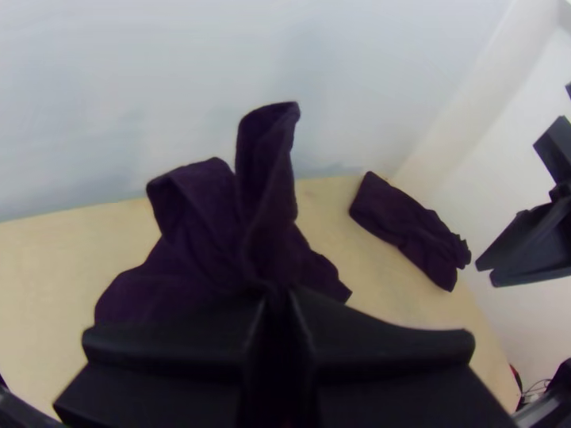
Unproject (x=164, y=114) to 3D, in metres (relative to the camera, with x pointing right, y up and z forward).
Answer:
(-0.164, 0.137, 0.331)

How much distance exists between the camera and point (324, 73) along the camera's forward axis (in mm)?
425

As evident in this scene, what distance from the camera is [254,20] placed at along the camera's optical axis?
28.5 cm

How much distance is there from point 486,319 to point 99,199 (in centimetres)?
86.5

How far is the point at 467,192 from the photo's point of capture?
154.3cm

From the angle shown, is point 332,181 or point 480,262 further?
point 332,181

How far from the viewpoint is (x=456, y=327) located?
453 mm

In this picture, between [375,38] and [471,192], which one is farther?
[471,192]

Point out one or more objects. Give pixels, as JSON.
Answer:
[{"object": "t-shirt", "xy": [208, 269]}]

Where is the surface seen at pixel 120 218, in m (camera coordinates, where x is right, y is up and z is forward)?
(-0.234, -0.005, 0.337)

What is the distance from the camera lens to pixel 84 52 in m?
0.20

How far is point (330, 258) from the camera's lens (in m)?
0.44

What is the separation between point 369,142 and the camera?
0.70m

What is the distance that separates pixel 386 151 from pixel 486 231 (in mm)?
1284

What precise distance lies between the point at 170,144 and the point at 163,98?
8.2 centimetres

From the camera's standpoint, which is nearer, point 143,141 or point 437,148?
point 143,141

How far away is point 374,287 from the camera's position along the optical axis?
1.448 ft

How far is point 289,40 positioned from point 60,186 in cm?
39.5
